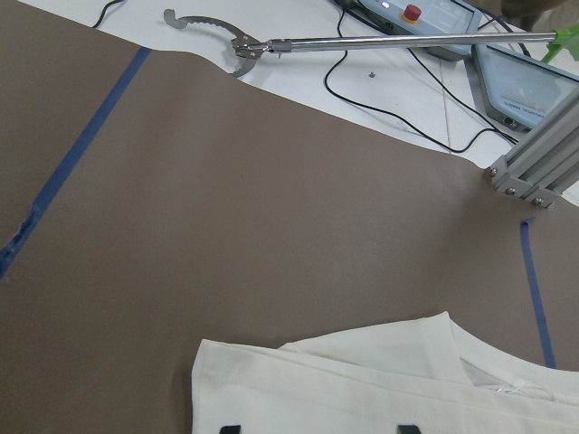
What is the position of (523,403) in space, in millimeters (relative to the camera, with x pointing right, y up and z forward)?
(170, -134, 305)

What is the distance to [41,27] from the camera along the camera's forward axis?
0.37 metres

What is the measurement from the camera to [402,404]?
0.28 meters

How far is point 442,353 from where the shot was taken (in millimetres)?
308

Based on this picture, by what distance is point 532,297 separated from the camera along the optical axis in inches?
14.54

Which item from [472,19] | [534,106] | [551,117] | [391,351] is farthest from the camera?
[472,19]

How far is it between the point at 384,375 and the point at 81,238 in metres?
0.22

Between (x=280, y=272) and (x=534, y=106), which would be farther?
(x=534, y=106)

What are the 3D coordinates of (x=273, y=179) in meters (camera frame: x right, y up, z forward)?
(-0.014, 0.034, 0.353)

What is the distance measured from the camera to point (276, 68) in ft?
2.02

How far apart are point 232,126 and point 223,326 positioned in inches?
7.22

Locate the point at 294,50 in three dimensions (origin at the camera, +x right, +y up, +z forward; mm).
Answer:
(7, 247, 612)

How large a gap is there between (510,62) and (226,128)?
0.70 m

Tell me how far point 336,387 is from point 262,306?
7.0 centimetres

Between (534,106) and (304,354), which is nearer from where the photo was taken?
(304,354)

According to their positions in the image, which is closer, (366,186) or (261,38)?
(366,186)

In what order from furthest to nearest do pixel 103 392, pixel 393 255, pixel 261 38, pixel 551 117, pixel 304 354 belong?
pixel 261 38
pixel 551 117
pixel 393 255
pixel 304 354
pixel 103 392

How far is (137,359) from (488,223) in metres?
0.33

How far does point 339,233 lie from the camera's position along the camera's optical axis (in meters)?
0.34

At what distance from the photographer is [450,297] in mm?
341

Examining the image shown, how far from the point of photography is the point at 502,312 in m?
0.35

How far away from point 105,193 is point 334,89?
0.42 m

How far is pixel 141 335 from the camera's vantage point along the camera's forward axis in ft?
0.82
